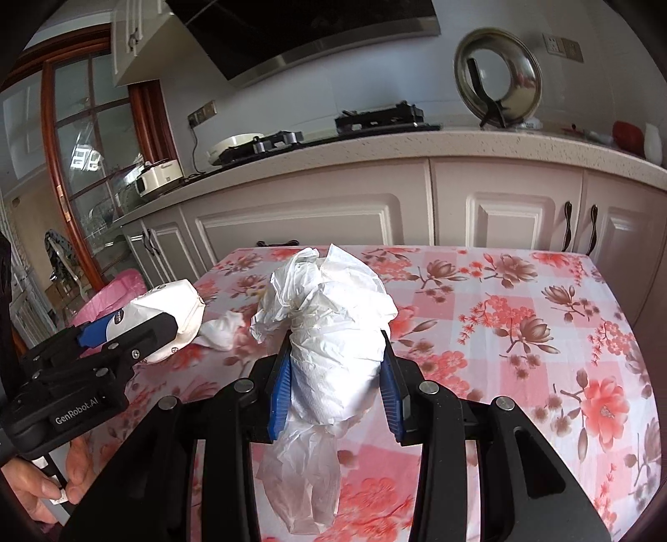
<question>Okay, the spot at (394, 259) versus the spot at (339, 232): which one's closer to the camera?</question>
<answer>The spot at (394, 259)</answer>
<question>Okay, the spot at (369, 108) versus the spot at (489, 112): which one's closer to the camera?</question>
<answer>The spot at (489, 112)</answer>
<question>Okay, the spot at (161, 95) versus the spot at (308, 164): which one's closer to the camera?</question>
<answer>The spot at (308, 164)</answer>
<question>What's the range from the camera to the spot at (265, 263)?</question>
<answer>528 millimeters</answer>
<question>How distant is the spot at (308, 164) from the spot at (369, 108)?</question>
<answer>619 millimeters</answer>
